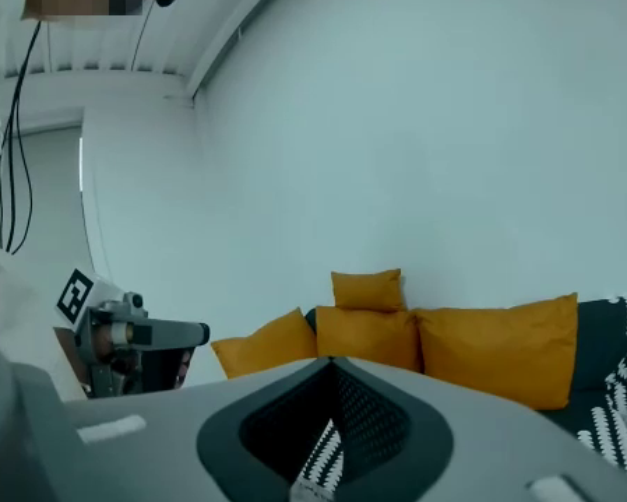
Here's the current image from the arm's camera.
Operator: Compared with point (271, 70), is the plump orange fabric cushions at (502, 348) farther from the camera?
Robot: No
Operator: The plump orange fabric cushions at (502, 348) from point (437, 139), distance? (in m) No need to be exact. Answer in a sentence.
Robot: In the real scene, the plump orange fabric cushions at (502, 348) and point (437, 139) are separated by 0.73 m, point to point.
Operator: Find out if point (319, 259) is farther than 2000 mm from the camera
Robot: No
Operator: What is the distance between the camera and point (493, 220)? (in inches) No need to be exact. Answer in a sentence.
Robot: The distance from the camera to point (493, 220) is 22 in.
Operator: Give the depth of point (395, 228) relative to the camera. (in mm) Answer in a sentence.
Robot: Along the camera's viewing axis, point (395, 228) is 809 mm out.
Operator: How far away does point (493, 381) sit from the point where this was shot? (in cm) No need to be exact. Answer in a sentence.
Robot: From the lens, point (493, 381) is about 43 cm away.
